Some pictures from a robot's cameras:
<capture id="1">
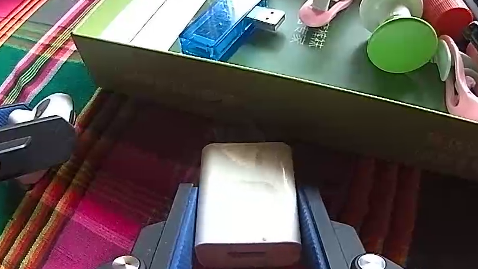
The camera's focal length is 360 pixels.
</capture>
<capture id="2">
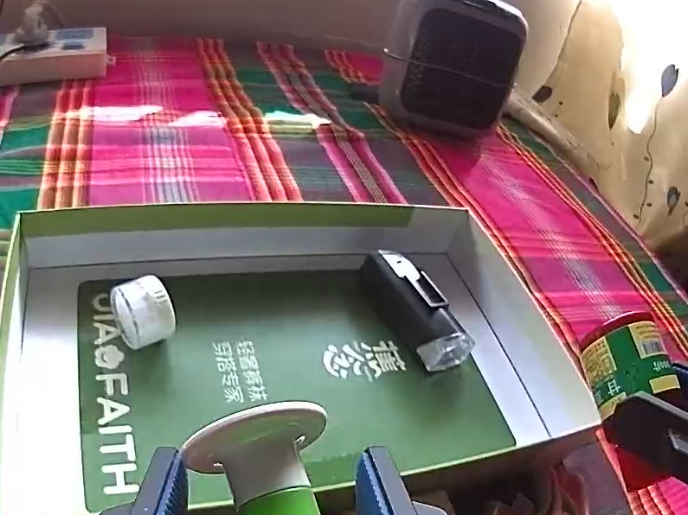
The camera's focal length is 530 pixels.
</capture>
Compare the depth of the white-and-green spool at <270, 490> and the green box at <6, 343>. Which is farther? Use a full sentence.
From the camera's viewpoint, the farther of the white-and-green spool at <270, 490> and the green box at <6, 343> is the green box.
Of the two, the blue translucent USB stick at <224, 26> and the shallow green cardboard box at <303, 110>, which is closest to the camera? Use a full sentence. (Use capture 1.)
Of the shallow green cardboard box at <303, 110> and the blue translucent USB stick at <224, 26>, the one nearer the lens is the shallow green cardboard box.
